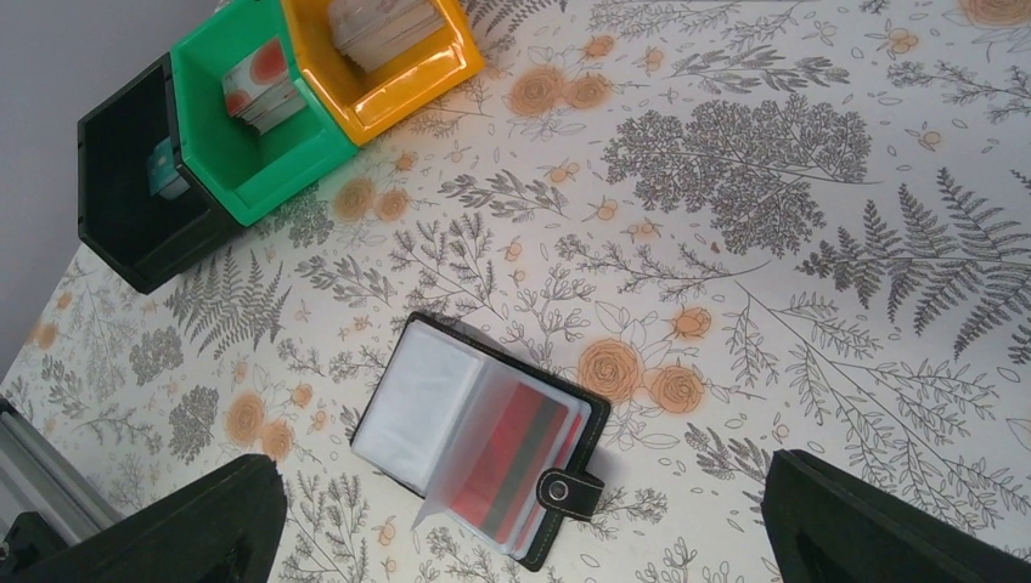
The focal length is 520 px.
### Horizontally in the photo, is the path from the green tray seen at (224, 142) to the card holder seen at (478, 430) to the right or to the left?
right

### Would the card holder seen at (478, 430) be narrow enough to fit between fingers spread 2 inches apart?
no

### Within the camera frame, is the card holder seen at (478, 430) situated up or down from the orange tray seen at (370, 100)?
down

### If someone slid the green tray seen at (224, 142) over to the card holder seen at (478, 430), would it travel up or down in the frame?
down

